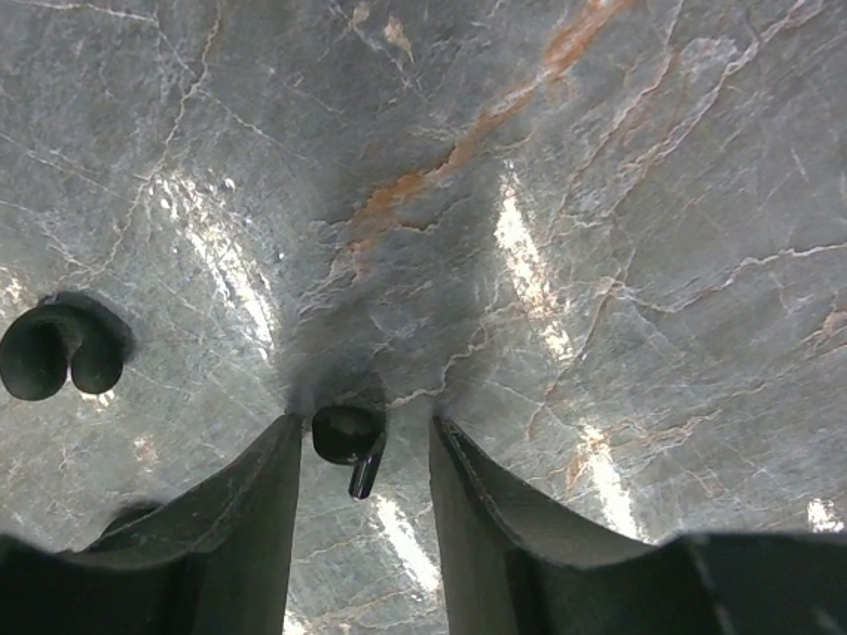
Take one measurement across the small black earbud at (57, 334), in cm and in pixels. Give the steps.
True size: about 2.0 cm
Opposite edges: (54, 303), (63, 383)
Apparent size = sqrt((63 - 54)^2 + (383 - 303)^2) = 81 px
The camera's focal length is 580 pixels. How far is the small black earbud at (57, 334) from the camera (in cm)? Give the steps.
Depth = focal length * true size / apparent size = 580 * 2.0 / 81 = 14.3 cm
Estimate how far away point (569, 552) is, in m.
0.066
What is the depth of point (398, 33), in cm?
10.8
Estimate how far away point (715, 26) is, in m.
0.106
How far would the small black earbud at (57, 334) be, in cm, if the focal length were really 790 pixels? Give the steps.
Depth = focal length * true size / apparent size = 790 * 2.0 / 81 = 19.5 cm
